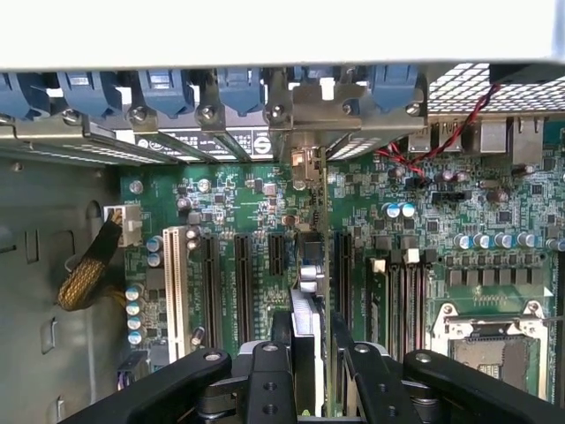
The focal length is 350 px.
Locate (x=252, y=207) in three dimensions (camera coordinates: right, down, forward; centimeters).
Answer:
(-1.8, -0.5, 21.5)

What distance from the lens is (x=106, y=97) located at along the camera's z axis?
0.092 meters

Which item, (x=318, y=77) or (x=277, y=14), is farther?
(x=318, y=77)

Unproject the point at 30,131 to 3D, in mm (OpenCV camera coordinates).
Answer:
(-75, -25, 102)

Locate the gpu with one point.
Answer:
[306, 309]

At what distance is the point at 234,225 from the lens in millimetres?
215

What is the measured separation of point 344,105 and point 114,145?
8.8 centimetres

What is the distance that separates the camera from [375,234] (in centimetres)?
21.7

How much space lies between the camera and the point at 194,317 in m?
0.217

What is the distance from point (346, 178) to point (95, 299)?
0.160 metres

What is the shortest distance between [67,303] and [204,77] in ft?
0.383

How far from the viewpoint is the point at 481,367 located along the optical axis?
0.727ft

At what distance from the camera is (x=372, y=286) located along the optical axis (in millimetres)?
218

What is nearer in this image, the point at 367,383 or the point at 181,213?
the point at 367,383

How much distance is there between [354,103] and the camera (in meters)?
0.102

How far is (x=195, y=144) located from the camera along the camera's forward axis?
13.8cm

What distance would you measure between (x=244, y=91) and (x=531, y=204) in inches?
8.29

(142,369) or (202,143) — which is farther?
(142,369)
